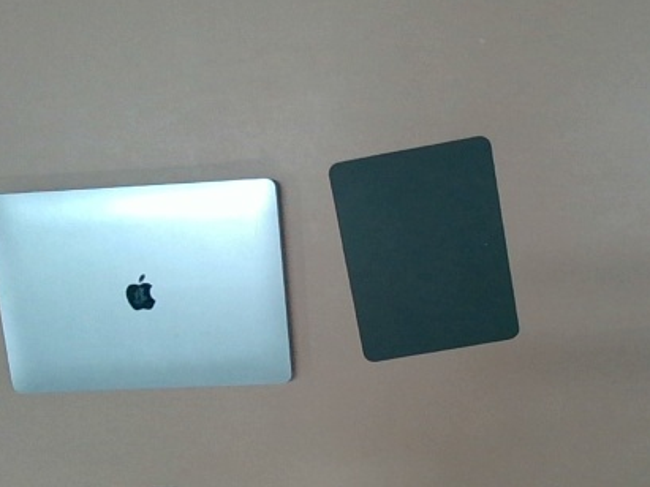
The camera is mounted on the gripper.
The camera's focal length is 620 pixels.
Prompt: Looking at this photo, what's the depth of the spot at (453, 5), in millimeters? Tell me briefly.
Response: Relative to the camera, the spot at (453, 5) sits at a depth of 599 millimetres.

Prompt: How far do you reckon the spot at (204, 331) is from the laptop seen at (138, 285), in millimeters? Tell me briefly.
Response: The 3D distance between the spot at (204, 331) and the laptop seen at (138, 285) comes to 83 millimetres.

